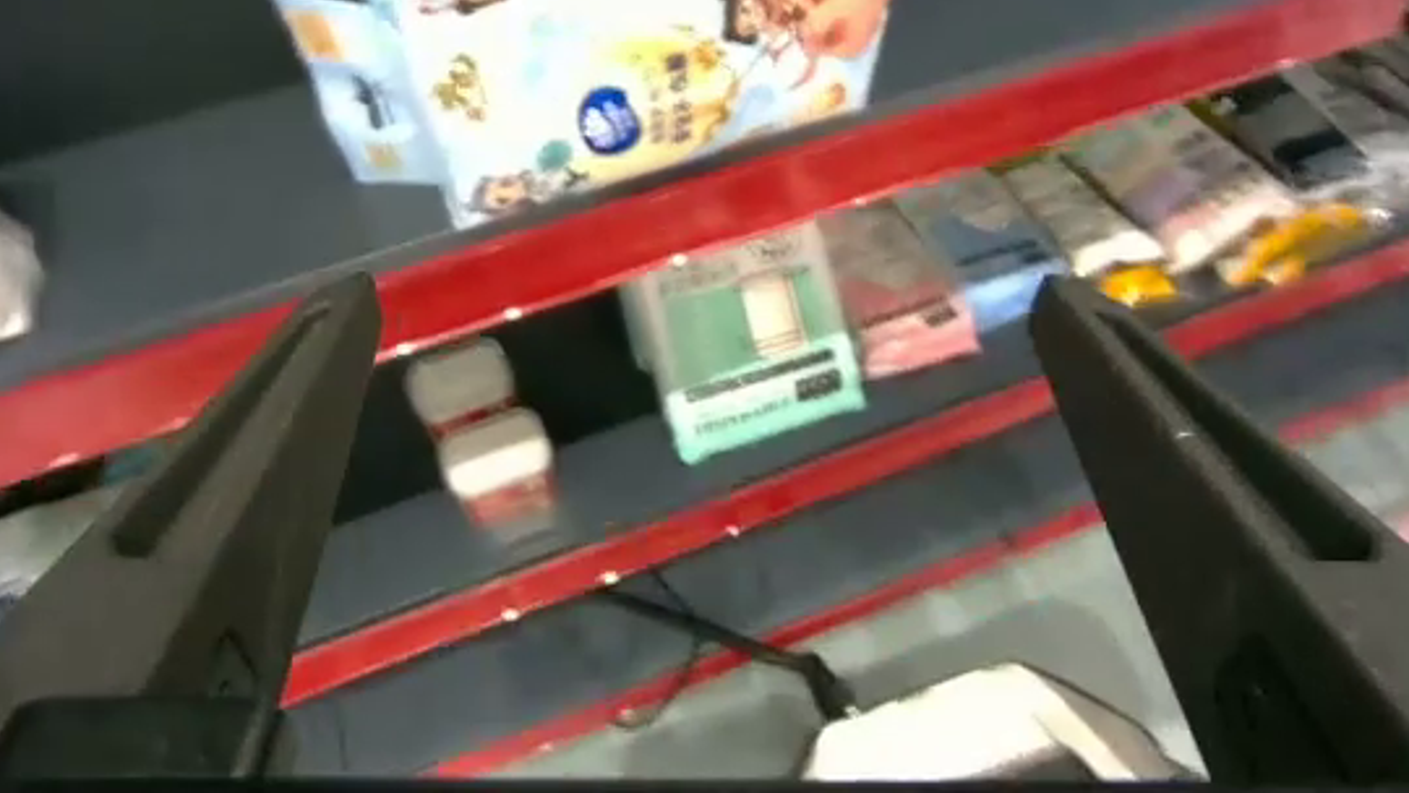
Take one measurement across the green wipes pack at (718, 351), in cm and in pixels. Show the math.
Physical size ≈ 17.0 cm
Edges: (653, 373), (839, 312)
Size in the image = √((839 − 653)² + (373 − 312)²) = 196 px
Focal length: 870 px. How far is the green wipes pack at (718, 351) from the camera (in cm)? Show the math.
Distance from the camera = focal length × physical size / size in the image = 870 × 17.0 / 196 = 75.5 cm
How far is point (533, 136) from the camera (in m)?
0.340
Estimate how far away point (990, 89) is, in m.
0.413
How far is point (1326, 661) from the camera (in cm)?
7.4
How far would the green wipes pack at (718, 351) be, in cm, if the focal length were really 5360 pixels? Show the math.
Distance from the camera = focal length × physical size / size in the image = 5360 × 17.0 / 196 = 464.9 cm
